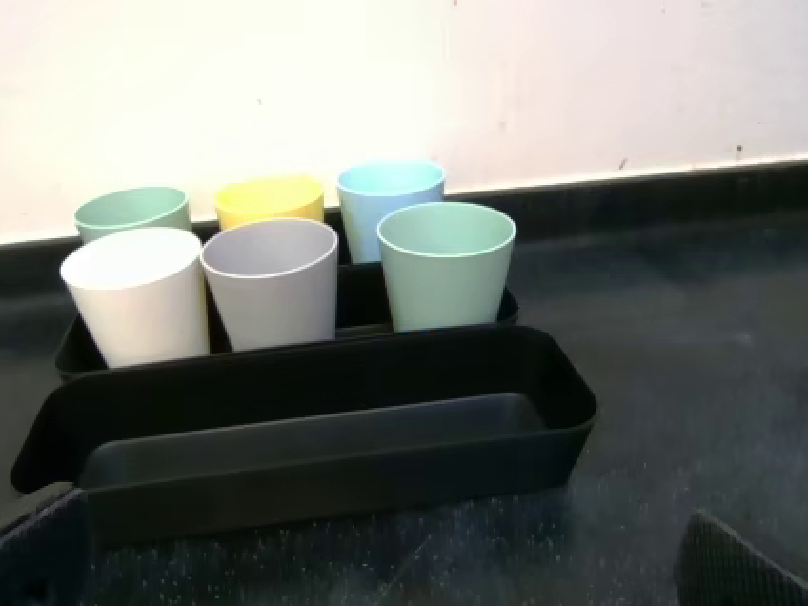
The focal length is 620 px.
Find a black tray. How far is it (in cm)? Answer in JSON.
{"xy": [282, 435], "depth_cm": 33.8}
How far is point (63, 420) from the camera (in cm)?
31.7
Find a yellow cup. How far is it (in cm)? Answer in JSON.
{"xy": [292, 193], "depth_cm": 41.8}
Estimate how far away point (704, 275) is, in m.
0.459
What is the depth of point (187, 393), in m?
0.332
